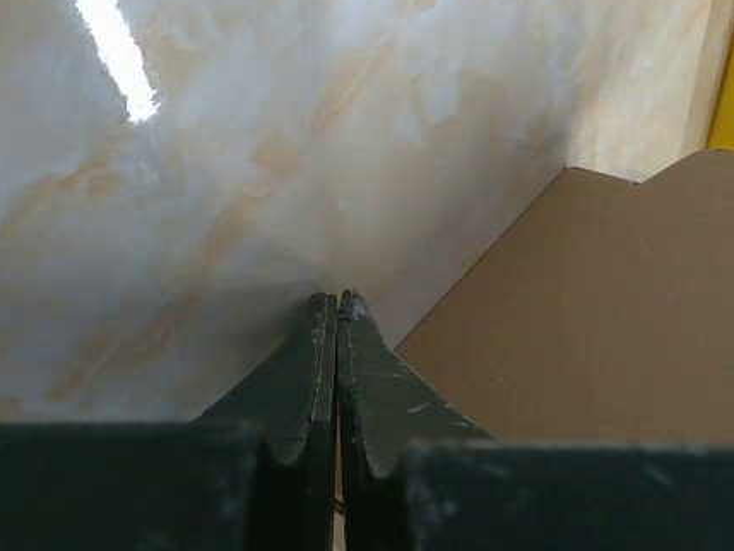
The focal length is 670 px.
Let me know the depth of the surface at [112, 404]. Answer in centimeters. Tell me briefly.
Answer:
Approximately 11.8 cm.
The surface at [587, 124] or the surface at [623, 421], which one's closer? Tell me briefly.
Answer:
The surface at [623, 421] sits closer.
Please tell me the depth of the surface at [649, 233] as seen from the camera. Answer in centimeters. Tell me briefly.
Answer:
Somewhere near 18.2 cm.
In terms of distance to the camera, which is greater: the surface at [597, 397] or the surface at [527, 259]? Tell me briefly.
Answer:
My answer is the surface at [527, 259].
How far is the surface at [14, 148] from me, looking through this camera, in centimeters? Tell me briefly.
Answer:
It's roughly 8.5 cm from the lens.
